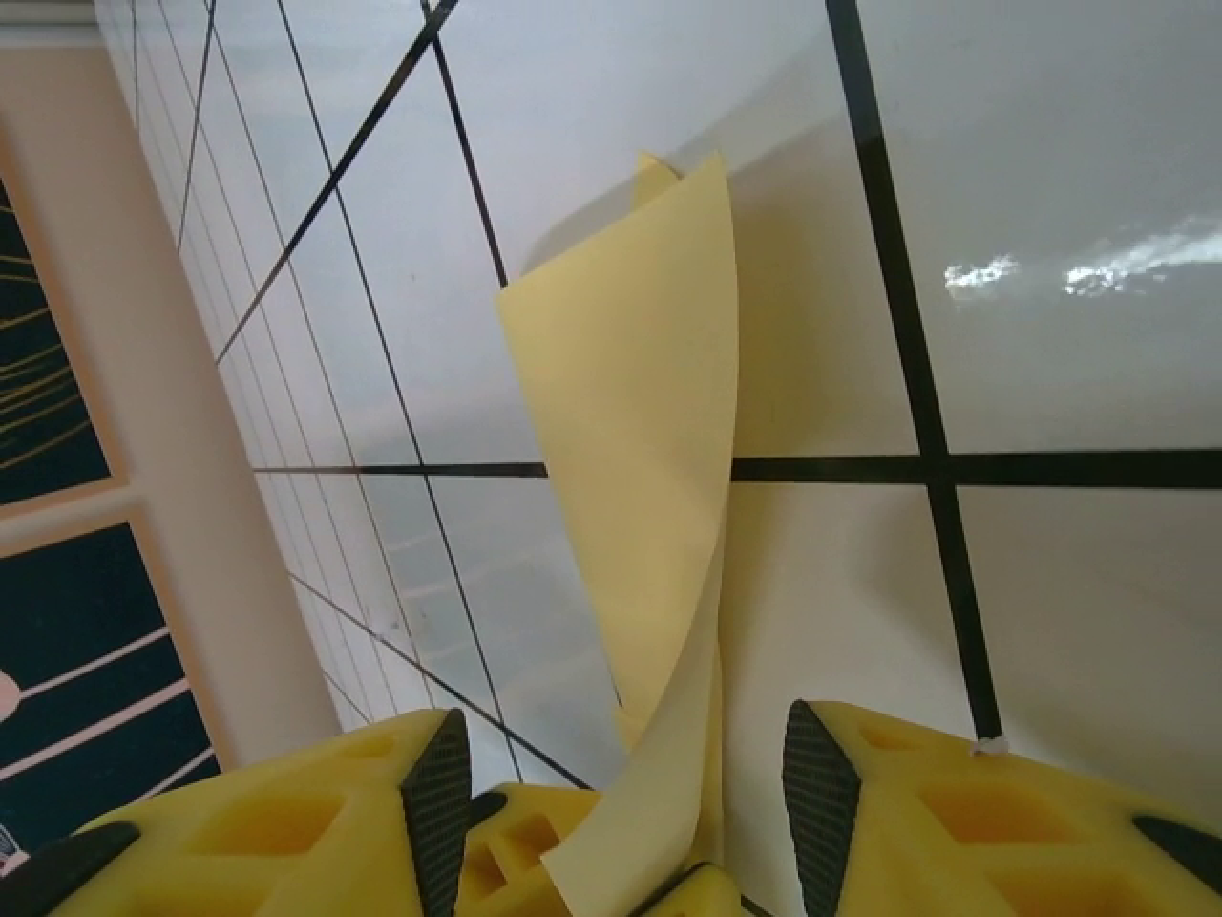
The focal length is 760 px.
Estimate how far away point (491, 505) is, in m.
0.218
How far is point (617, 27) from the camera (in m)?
0.114
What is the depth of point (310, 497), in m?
0.474
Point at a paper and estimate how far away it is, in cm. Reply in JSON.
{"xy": [621, 329], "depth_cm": 13.5}
